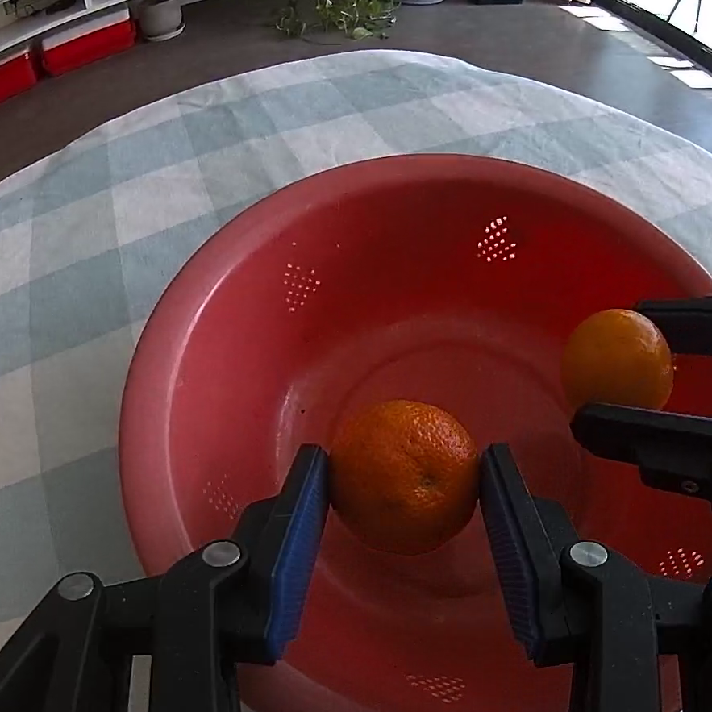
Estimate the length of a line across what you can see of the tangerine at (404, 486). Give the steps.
True size ≈ 3.8 cm
Edges: (404, 400), (404, 554)
Size in the image = 554 − 400 = 154 px
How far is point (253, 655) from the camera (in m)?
0.064
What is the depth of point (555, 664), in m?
0.064
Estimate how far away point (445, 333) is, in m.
0.200
